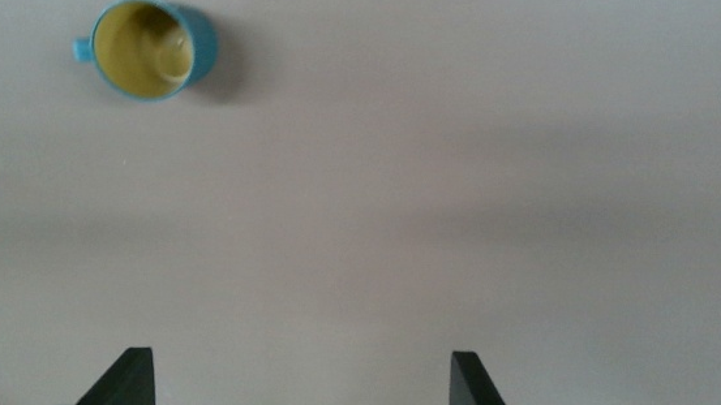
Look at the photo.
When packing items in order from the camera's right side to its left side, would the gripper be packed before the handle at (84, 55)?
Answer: yes
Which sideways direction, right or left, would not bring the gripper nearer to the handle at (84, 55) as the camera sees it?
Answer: right
